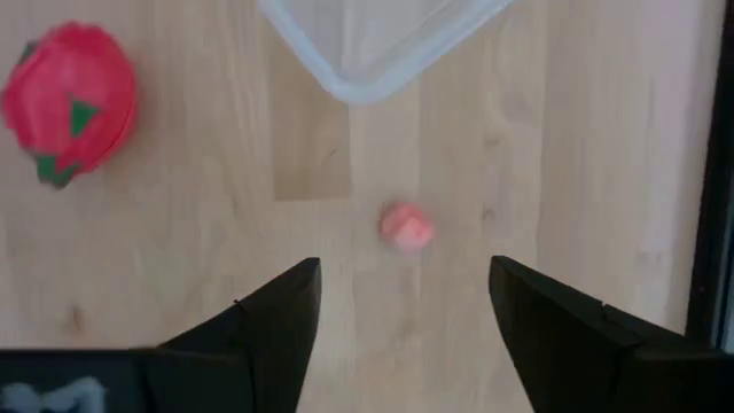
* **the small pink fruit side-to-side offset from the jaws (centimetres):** 1.3 right
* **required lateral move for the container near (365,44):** left
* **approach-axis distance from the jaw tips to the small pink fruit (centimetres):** 11.7
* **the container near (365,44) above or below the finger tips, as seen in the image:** above
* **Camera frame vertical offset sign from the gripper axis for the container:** up
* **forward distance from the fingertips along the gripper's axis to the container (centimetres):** 15.1
